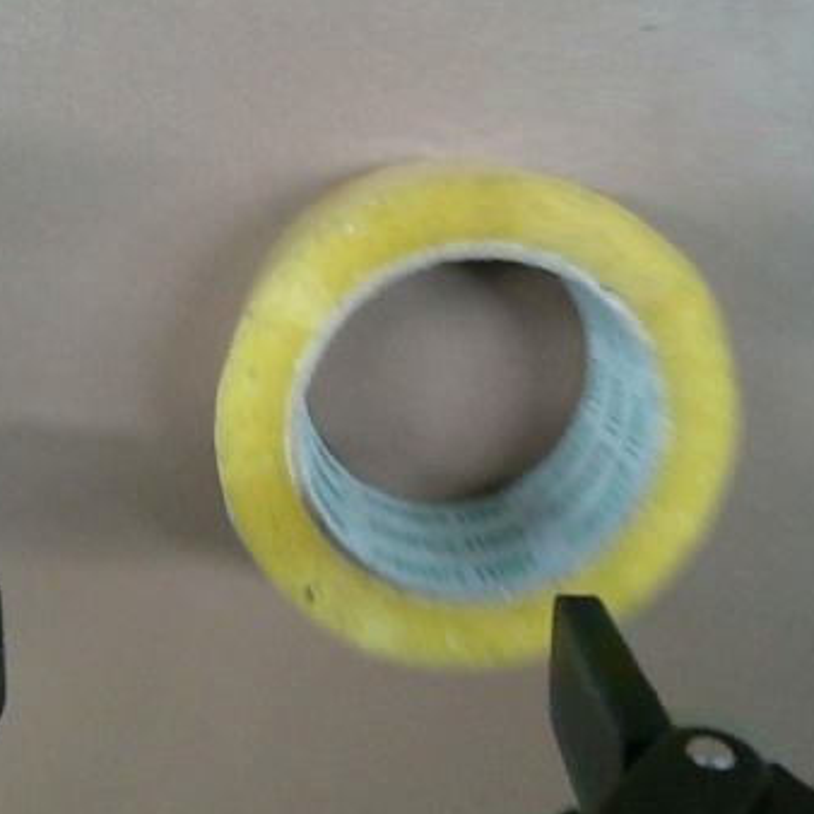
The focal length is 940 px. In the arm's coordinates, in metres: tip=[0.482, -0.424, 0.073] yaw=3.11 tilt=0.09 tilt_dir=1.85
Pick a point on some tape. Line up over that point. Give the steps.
Tape: at (439, 584)
Going straight down, the gripper lands at: (284, 555)
Error right in the image ~ 0.034 m
Error up in the image ~ -0.011 m
Image right, in the arm's axes = (cos(yaw), sin(yaw)) = (cos(3.11), sin(3.11)) = (-1.000, 0.032)
Image up, in the arm's axes = (-sin(yaw), cos(yaw)) = (-0.032, -1.000)
Move = error right * image right + error up * image up = 0.034 * (-1.000, 0.032) + (-0.011) * (-0.032, -1.000) = (-0.034, 0.012) m
Goal = tip + move = (0.482, -0.424) + (-0.034, 0.012) = (0.448, -0.412) m
Length of the move = sqrt((-0.034)**2 + 0.012**2) = 0.036 m
Lined up to begin with (within 0.02 m)? 0.036 >= 0.02, so no
